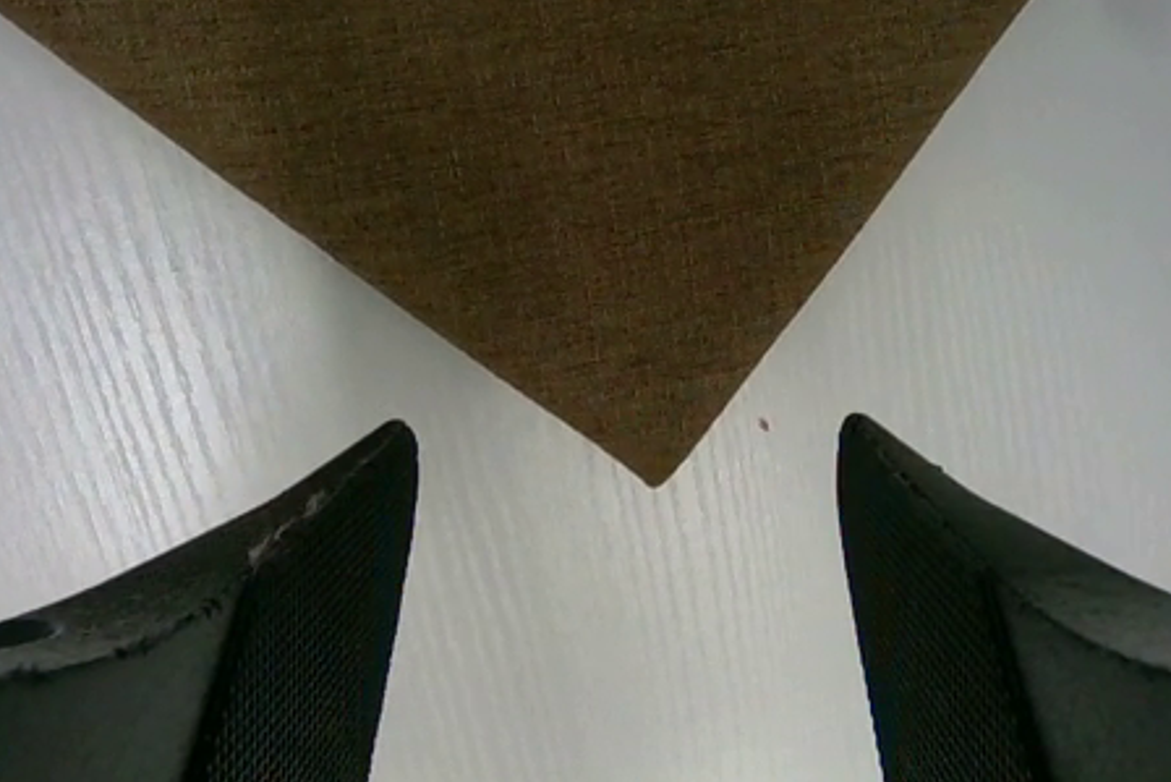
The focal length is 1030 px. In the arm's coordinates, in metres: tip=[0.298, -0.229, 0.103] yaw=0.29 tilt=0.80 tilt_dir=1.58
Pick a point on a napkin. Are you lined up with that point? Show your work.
Napkin: at (560, 71)
Spot straight below the gripper: (521, 350)
Gap right in the image ≈ 0.010 m
Gap up in the image ≈ 0.061 m
Image right, in the arm's axes = (cos(yaw), sin(yaw)) = (cos(0.29), sin(0.29)) = (0.958, 0.286)
Image up, in the arm's axes = (-sin(yaw), cos(yaw)) = (-0.286, 0.958)
Move = gap right × image right + gap up × image up = 0.010 × (0.958, 0.286) + 0.061 × (-0.286, 0.958) = (-0.008, 0.061) m
Target = tip + move = (0.298, -0.229) + (-0.008, 0.061) = (0.290, -0.168) m
Length of the move = √((-0.008)² + 0.061²) = 0.062 m
Lined up (within 0.02 m)? 0.062 ≥ 0.02, so no
